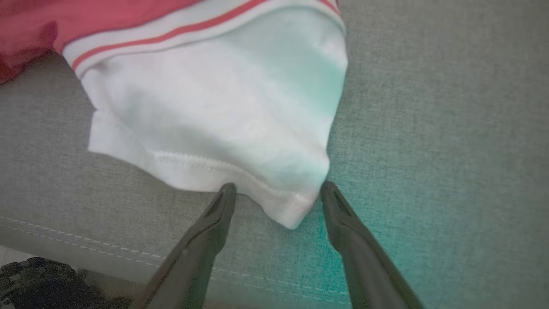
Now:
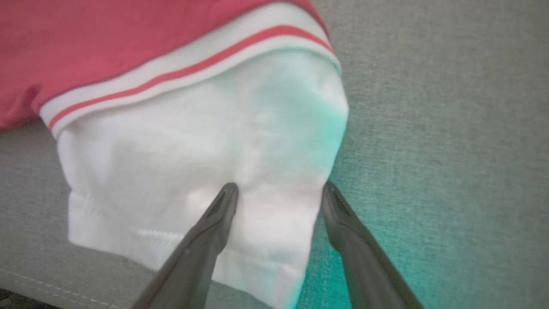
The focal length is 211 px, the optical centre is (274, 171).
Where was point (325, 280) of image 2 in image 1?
hidden
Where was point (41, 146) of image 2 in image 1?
[73, 101]
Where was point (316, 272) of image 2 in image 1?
hidden
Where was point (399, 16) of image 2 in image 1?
out of view
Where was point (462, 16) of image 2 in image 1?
out of view
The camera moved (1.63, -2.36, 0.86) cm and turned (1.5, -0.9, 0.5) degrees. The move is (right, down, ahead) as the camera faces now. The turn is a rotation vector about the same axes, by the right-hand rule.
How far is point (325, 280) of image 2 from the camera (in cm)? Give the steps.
Same point in image 1: hidden, so can't triangulate
Depth ~ 9.7 cm
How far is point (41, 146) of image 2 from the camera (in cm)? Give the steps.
Same point in image 1: (73, 101)
Lens distortion: too large to triangulate
Depth ~ 11.6 cm
